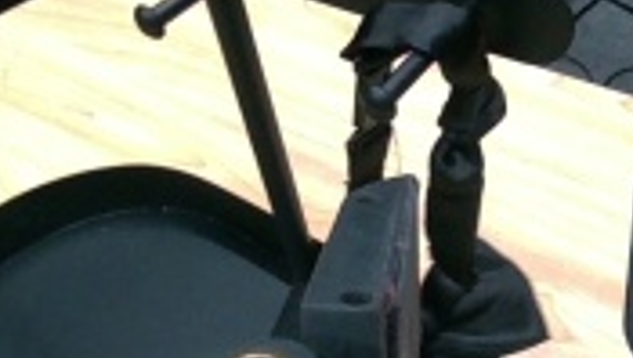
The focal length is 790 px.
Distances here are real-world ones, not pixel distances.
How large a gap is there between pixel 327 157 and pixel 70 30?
0.851 ft

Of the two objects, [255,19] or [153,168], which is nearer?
[153,168]

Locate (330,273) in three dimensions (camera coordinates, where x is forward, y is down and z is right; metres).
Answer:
(0.082, 0.010, 0.002)

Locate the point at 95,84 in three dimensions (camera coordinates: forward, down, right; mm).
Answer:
(543, -60, -138)

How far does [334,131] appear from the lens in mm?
459

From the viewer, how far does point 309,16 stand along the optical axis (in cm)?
56.6

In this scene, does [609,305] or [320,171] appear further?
[320,171]

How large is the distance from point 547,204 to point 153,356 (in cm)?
19.7

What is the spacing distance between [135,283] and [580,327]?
0.21 m

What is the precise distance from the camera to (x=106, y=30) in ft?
1.96

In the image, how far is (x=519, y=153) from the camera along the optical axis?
0.41 meters

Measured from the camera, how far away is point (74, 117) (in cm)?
52.0

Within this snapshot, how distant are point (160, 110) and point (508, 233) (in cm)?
24.0

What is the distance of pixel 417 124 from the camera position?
17.69 inches

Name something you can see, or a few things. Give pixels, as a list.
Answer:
- band [457, 207]

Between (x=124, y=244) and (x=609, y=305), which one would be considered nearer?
(x=609, y=305)

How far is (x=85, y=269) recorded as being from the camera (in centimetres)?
40.6

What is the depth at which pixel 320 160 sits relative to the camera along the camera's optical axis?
44.3 cm
